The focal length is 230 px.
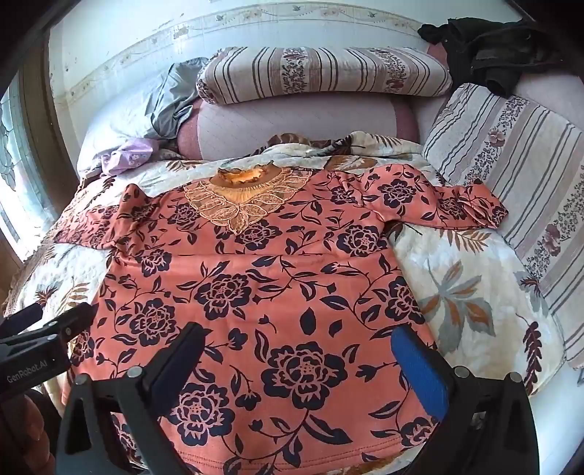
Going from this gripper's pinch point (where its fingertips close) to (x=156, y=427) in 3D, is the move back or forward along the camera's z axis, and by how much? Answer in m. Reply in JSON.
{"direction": "back", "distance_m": 0.089}

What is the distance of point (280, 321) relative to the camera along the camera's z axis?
241mm

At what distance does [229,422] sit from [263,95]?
2.313 feet

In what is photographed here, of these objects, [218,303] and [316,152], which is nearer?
[218,303]

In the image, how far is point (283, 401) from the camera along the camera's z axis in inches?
7.00

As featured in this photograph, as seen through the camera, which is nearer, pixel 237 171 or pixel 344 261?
pixel 344 261

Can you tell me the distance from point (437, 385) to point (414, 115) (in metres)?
0.837

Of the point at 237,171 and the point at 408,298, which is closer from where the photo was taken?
the point at 408,298

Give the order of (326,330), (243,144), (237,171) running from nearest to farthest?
(326,330)
(237,171)
(243,144)

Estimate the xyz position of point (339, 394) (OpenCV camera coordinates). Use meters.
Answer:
(0.042, 0.128, 0.181)

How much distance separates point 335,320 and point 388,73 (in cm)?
62.7

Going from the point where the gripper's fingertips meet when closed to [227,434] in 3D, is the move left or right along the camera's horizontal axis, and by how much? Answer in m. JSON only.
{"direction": "left", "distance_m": 0.063}

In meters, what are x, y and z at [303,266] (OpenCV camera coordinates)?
(0.011, 0.013, 0.298)

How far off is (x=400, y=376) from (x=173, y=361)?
0.676 ft

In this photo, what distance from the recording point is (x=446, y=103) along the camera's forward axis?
18.34 inches

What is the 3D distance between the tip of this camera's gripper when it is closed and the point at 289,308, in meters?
0.125

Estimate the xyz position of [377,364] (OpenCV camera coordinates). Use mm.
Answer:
(83, 108, 199)

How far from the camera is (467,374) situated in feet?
0.189

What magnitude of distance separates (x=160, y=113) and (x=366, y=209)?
2.272ft

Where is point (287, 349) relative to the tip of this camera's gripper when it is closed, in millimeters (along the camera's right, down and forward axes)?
(-10, 57, 86)

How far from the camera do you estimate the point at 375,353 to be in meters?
0.207

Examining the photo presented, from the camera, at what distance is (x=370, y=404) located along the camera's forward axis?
17.0 centimetres

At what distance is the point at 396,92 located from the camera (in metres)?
0.502

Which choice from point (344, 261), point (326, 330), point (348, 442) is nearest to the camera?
point (348, 442)

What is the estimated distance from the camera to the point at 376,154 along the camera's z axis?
1.854 feet

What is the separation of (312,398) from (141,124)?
85.7 cm

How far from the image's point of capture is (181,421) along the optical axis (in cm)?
15.7
